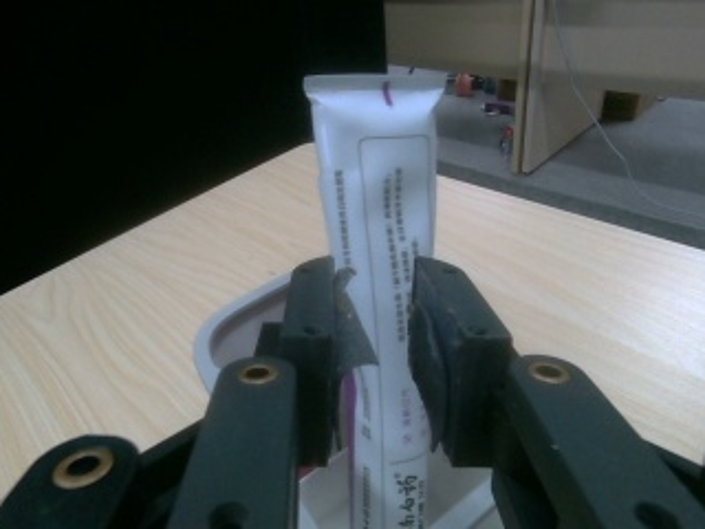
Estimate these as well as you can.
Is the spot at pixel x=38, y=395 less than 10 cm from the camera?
no
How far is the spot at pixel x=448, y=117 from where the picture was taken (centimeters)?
Around 228 cm.
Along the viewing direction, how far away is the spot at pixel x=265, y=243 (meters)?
Close to 0.43 m.
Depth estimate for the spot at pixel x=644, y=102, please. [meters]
Maybe 2.02 m.
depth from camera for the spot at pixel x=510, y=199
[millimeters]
About 440 mm from the camera.
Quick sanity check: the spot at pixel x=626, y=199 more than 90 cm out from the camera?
yes
